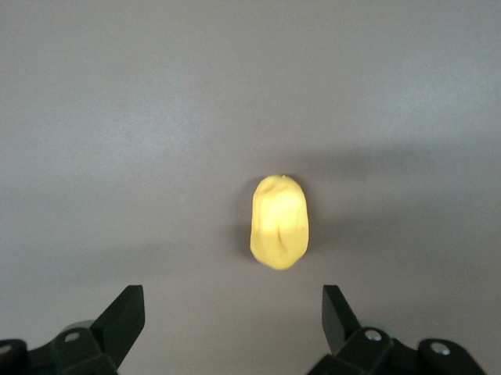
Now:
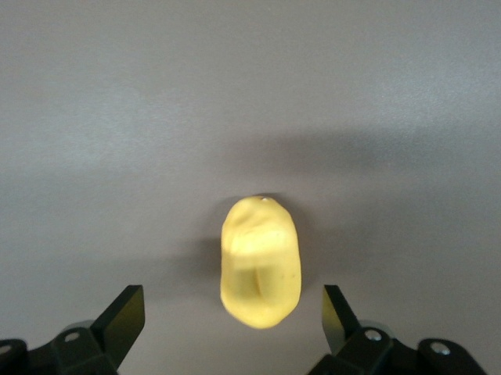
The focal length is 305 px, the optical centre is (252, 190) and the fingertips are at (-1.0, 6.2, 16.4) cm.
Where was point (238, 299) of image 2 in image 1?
[263, 246]
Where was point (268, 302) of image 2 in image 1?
[286, 246]
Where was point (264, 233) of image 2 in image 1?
[283, 198]
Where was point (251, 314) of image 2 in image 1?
[273, 256]
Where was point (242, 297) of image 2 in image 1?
[266, 244]
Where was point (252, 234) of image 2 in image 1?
[275, 199]
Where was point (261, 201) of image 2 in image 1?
[281, 178]
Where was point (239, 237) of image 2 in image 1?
[265, 202]
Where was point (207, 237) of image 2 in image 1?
[240, 208]
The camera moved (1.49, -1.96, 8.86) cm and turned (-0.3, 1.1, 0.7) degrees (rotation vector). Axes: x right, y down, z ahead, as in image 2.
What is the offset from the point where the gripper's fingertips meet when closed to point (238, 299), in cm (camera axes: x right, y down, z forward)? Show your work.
Same point in image 1: (263, 246)
Lens distortion: small
Without the rotation = (263, 246) rotated by (0.3, -1.1, -0.7) degrees = (258, 244)
Parallax in y = 244 - 299 = -55 px
Pixels from centre = 244 - 190 = 54 px
Depth = (focal length · move down - pixels from centre · move ahead) / parallax = (305 · (-1.96) - 54 · 8.86) / (-55) = (-597.8 - 478.44) / (-55) = -1076.24 / (-55) = 19.6 cm
Right of the camera = (x - centre x) · depth / focal length = (238 - 252) · 19.6 / 305 = -0.9 cm
Down from the camera = (y - centre y) · depth / focal length = (299 - 190) · 19.6 / 305 = 7.0 cm
Offset = (right, down, depth) - fingertips = (-0.9, 7.0, 19.6) - (-1.0, 6.2, 16.4) = (0.1, 0.8, 3.2) cm
Is that point where the fingertips would close? no
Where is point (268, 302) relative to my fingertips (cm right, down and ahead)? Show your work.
Same point in image 1: (286, 246)
Lens distortion: small
Without the rotation = (286, 246) rotated by (0.3, -1.1, -0.7) degrees = (281, 244)
Parallax in y = 244 - 302 = -58 px
Pixels from centre = 244 - 190 = 54 px
Depth = (focal length · move down - pixels from centre · move ahead) / parallax = (305 · (-1.96) - 54 · 8.86) / (-58) = (-597.8 - 478.44) / (-58) = -1076.24 / (-58) = 18.6 cm
Right of the camera = (x - centre x) · depth / focal length = (268 - 252) · 18.6 / 305 = 1.0 cm
Down from the camera = (y - centre y) · depth / focal length = (302 - 190) · 18.6 / 305 = 6.8 cm
Offset = (right, down, depth) - fingertips = (1.0, 6.8, 18.6) - (-1.0, 6.2, 16.4) = (2.0, 0.6, 2.2) cm
Is that point where the fingertips would close? no
